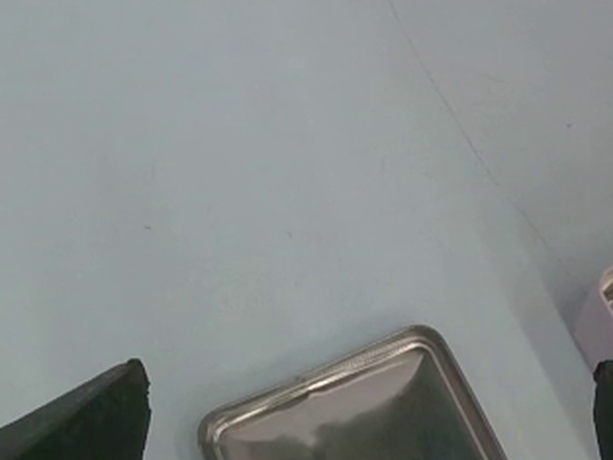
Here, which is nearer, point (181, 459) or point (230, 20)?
point (181, 459)

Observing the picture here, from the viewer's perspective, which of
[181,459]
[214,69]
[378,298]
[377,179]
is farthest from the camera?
[214,69]

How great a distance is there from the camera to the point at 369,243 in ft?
1.248

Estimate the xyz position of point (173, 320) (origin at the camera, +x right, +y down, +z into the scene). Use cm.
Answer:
(-6.3, 4.4, 37.1)

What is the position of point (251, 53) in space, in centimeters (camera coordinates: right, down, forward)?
(-3.0, -9.8, 44.4)

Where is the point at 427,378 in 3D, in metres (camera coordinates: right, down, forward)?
(0.056, 0.068, 0.343)

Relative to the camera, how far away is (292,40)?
17.59 inches

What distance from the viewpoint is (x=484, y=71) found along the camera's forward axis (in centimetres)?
42.5

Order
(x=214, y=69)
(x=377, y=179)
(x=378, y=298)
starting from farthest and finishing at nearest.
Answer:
(x=214, y=69) → (x=377, y=179) → (x=378, y=298)

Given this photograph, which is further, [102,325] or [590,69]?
[590,69]

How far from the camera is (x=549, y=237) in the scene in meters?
0.372

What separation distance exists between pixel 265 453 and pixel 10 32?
0.957 feet

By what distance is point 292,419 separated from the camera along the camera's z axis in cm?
34.0

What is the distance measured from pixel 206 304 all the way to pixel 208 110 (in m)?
0.114

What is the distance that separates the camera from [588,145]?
0.395 m

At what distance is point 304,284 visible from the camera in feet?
1.223

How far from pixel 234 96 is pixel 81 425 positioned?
32.9 cm

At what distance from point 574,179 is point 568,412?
124 mm

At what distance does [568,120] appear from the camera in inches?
15.93

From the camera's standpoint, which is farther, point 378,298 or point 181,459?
point 378,298

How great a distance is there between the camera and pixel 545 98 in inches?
16.24

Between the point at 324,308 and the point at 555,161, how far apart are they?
0.144m

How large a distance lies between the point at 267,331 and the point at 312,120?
0.122 metres
